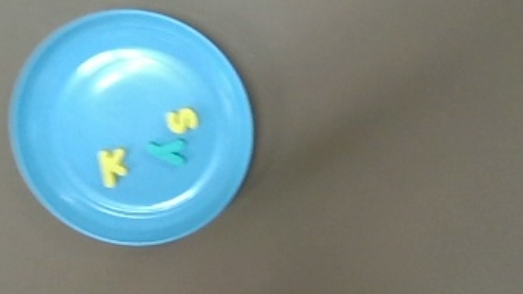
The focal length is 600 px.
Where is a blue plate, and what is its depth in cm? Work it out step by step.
Position in the image: (131, 114)
Opposite edges: (9, 126), (253, 126)
Size in the image = 253 - 9 = 244 px
Real size: about 20.0 cm
Distance from the camera = focal length * real size / size in the image = 600 * 20.0 / 244 = 49.2 cm
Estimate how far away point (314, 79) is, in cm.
50.5
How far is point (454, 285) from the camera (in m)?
0.55
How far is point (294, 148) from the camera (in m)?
0.52
